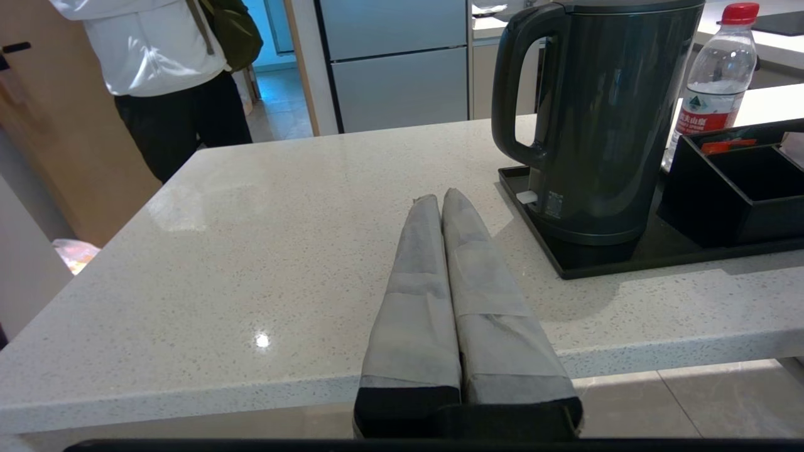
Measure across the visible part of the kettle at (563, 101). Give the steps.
Real span ≈ 18.0 cm
Edges: (493, 84), (669, 129)
Apparent span = sqrt((669 - 493)^2 + (129 - 84)^2) = 182 px
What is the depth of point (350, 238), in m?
0.52
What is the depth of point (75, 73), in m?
1.87
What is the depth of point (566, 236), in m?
0.46
